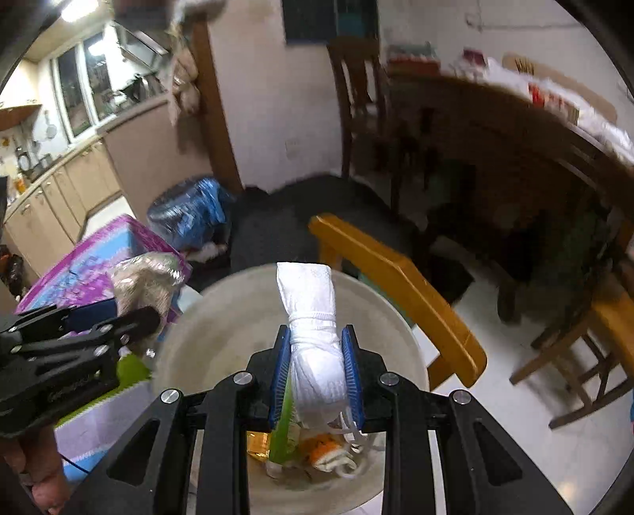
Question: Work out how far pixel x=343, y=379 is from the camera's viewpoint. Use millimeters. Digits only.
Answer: 99

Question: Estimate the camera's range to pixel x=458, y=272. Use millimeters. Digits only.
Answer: 914

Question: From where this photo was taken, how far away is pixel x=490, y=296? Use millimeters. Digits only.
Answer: 848

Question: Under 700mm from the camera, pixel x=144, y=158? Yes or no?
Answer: No.

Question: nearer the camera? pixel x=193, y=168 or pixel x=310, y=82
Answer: pixel x=310, y=82

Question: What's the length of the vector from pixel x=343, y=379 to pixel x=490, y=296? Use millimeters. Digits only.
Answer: 1050

